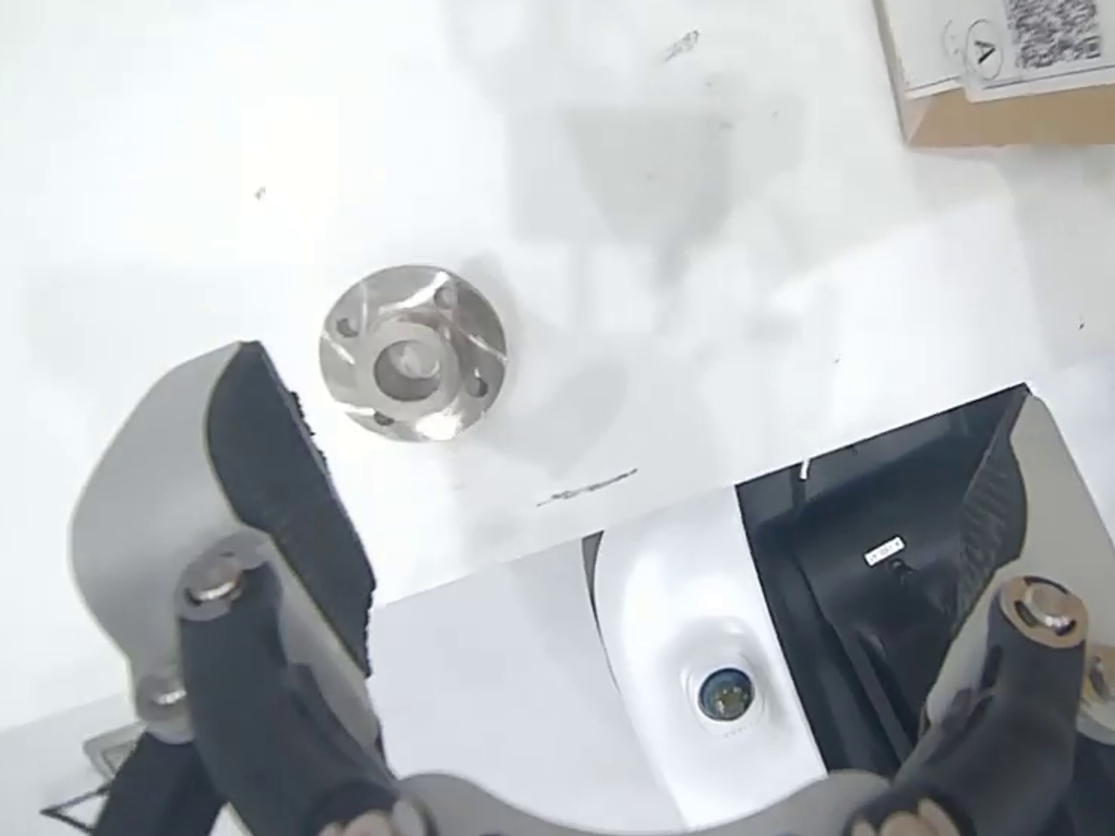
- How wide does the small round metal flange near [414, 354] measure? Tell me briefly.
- The physical width of the small round metal flange near [414, 354] comes out to 5.7 cm.
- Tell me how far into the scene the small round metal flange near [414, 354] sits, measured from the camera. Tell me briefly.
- The small round metal flange near [414, 354] sits 21.8 cm from the camera.
